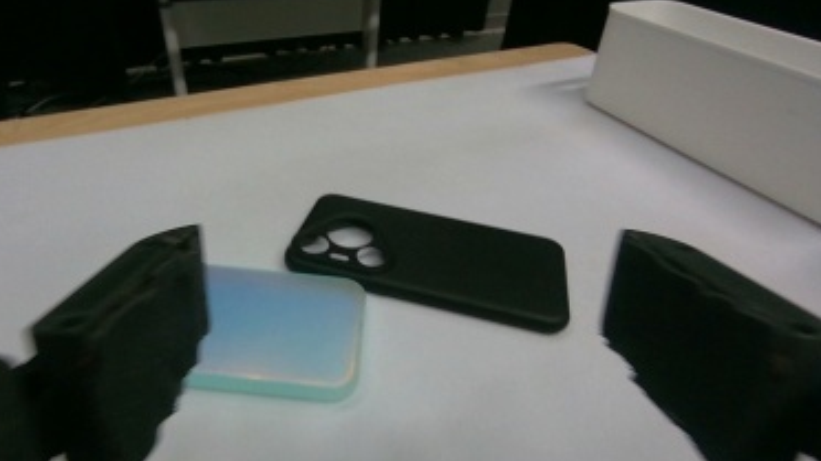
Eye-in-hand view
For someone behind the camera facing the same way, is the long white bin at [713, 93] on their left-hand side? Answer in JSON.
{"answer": "no"}
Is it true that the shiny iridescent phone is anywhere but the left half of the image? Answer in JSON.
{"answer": "no"}
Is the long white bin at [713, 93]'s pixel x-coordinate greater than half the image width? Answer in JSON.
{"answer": "yes"}
